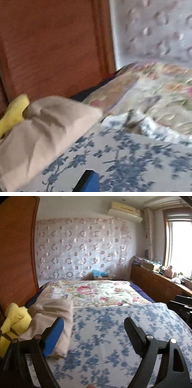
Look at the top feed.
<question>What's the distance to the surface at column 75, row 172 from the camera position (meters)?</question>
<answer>Approximately 0.392 meters.</answer>
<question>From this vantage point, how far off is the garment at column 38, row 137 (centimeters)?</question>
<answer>Approximately 46.7 centimeters.</answer>
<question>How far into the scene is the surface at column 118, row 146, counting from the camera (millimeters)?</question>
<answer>Approximately 431 millimeters.</answer>
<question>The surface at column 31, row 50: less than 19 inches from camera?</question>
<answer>No.</answer>
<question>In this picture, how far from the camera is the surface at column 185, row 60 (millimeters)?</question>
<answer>Approximately 1951 millimeters.</answer>
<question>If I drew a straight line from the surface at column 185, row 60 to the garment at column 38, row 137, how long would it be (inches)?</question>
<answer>Approximately 72.9 inches.</answer>
